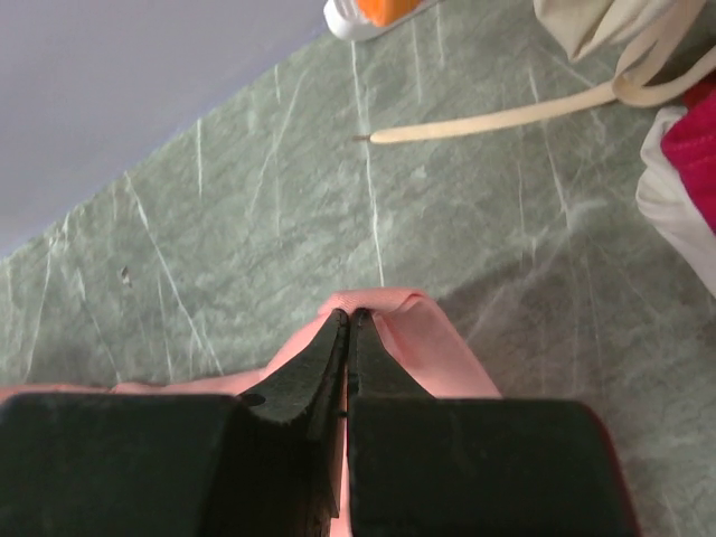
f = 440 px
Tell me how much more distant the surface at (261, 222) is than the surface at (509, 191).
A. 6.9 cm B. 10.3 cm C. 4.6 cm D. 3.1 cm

A

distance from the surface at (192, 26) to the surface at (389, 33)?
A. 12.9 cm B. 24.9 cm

A

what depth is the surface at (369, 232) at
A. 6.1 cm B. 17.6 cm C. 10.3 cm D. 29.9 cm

D

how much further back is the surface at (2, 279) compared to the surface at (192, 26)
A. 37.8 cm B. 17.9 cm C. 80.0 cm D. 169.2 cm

B

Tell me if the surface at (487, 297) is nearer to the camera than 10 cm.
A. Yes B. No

B

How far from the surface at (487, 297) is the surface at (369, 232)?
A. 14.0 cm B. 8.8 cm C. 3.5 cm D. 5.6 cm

B

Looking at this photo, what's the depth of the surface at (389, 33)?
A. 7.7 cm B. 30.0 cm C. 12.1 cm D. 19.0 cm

B

